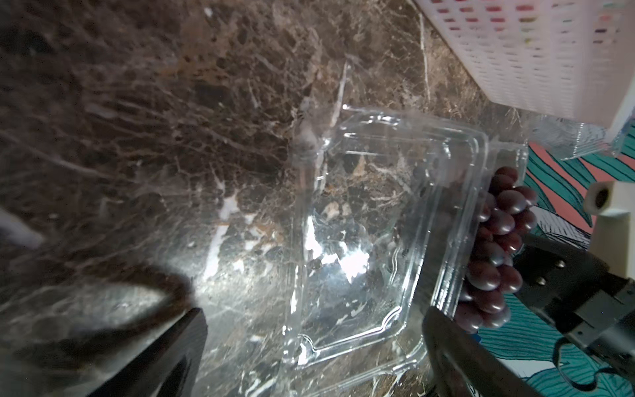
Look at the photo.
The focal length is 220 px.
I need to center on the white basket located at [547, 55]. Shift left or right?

right

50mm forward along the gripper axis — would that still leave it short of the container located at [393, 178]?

yes

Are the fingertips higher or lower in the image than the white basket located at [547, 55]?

lower

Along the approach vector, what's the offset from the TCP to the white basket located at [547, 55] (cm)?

~9.5cm

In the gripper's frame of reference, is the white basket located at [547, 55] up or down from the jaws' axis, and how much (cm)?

9.7cm up

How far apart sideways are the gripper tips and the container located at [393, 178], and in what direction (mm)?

67mm to the right

